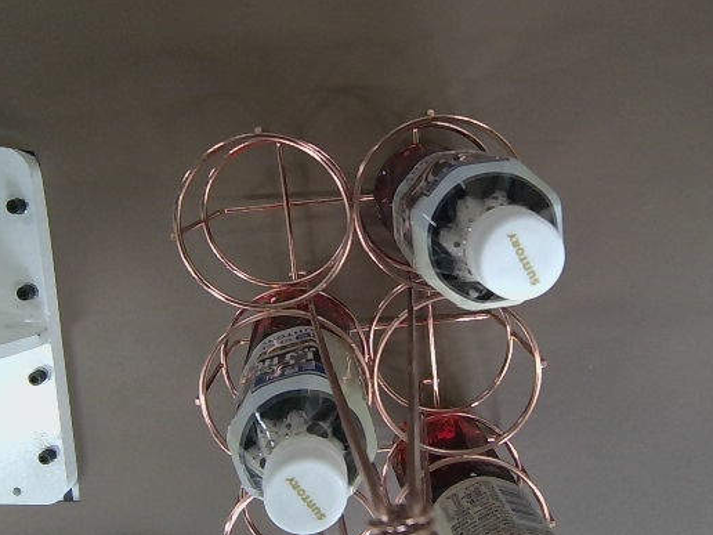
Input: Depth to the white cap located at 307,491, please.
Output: Looks like 238 millimetres.
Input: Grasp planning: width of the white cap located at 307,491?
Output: Probably around 32 millimetres.
